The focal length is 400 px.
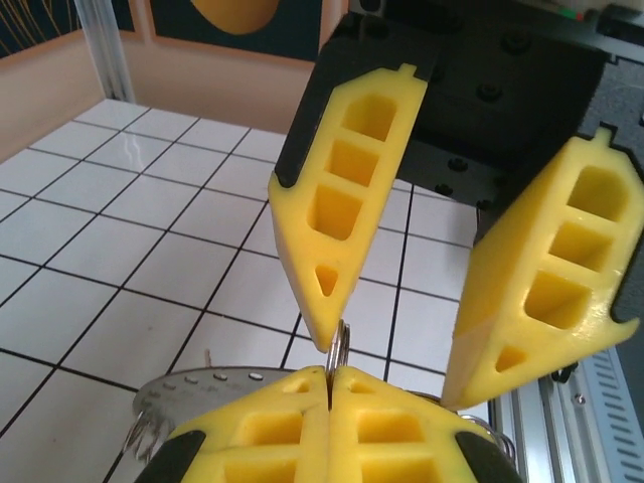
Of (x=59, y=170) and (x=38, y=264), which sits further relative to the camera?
(x=59, y=170)

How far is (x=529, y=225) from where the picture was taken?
3.35 inches

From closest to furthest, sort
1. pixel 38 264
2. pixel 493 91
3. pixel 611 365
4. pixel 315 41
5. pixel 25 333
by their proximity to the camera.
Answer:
pixel 493 91 → pixel 25 333 → pixel 611 365 → pixel 38 264 → pixel 315 41

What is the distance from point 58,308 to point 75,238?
10.8 centimetres

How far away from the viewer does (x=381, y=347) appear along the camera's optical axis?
411mm

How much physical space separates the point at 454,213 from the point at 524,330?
0.533 m

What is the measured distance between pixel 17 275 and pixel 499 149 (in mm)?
509

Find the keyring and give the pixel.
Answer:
(339, 346)

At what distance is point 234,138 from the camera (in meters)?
0.691

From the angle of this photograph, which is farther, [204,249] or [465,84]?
[204,249]

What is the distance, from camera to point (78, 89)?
73.3cm

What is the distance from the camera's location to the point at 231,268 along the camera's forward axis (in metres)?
0.475

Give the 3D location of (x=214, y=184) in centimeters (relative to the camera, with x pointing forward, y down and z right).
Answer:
(58.9, -8.8, -15.6)

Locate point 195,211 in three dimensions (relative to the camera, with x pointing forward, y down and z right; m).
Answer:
(0.542, -0.044, -0.170)

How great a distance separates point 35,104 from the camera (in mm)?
653

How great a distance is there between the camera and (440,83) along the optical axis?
110mm

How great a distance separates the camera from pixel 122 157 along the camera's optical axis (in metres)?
0.622
